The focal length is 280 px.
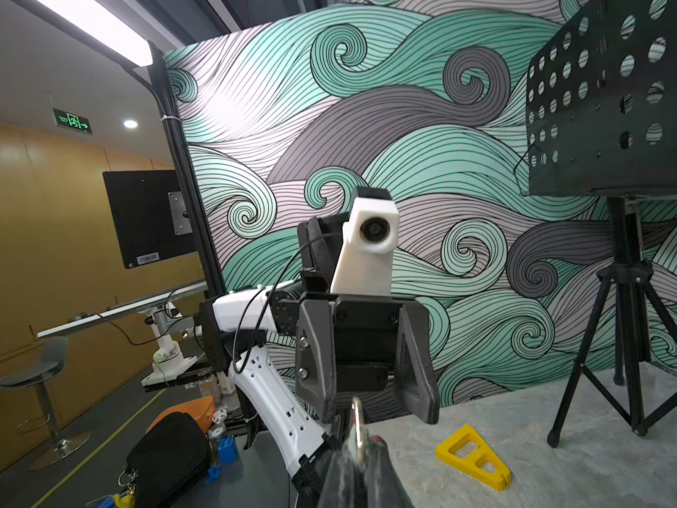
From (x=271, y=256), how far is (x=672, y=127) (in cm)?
72.7

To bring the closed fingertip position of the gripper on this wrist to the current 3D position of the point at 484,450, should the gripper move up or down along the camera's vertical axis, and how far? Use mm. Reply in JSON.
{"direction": "down", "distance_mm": 298}

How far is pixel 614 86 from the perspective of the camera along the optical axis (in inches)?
14.35

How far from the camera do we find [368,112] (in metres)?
0.682

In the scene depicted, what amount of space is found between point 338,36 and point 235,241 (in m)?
0.526

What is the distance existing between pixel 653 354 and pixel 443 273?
0.571 meters

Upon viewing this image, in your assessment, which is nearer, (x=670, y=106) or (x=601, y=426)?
(x=670, y=106)

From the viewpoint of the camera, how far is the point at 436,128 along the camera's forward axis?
675 mm

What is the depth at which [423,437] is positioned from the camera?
612mm

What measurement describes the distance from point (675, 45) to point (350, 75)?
0.548 meters

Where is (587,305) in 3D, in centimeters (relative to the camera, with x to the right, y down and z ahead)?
(63.8, 12.3, 68.8)

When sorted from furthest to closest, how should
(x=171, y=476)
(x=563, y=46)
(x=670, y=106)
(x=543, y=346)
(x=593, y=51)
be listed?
(x=543, y=346) → (x=171, y=476) → (x=563, y=46) → (x=593, y=51) → (x=670, y=106)

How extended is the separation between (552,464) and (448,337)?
11.99 inches

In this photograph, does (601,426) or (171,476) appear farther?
(171,476)

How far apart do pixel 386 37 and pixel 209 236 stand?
24.49 inches

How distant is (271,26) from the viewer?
2.199ft

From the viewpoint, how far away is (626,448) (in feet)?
1.524

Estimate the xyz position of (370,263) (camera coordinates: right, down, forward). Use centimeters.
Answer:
(2.5, 0.7, 21.2)

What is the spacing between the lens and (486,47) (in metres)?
0.642

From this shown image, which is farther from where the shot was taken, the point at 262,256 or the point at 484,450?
the point at 262,256

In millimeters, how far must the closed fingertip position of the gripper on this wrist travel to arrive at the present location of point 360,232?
127

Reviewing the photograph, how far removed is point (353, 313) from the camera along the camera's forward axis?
211 mm

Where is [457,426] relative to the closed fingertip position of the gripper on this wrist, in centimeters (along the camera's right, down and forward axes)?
(25.5, 30.7, 52.8)

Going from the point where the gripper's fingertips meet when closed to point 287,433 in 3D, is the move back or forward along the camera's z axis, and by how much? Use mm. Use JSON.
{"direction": "forward", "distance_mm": 385}

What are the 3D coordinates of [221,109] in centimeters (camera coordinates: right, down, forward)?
(-28.2, -32.9, 70.8)

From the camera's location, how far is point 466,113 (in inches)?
26.19

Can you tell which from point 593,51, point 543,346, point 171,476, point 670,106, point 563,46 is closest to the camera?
point 670,106
